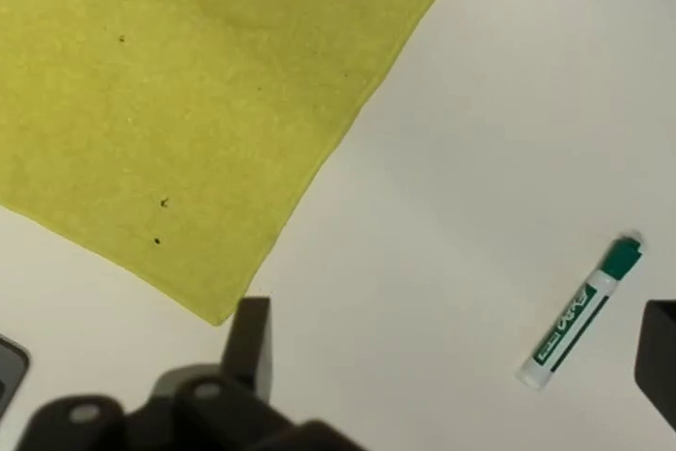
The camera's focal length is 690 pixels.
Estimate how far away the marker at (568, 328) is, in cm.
46.6
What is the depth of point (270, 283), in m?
0.482
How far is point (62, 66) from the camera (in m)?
0.451
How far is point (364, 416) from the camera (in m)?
0.502
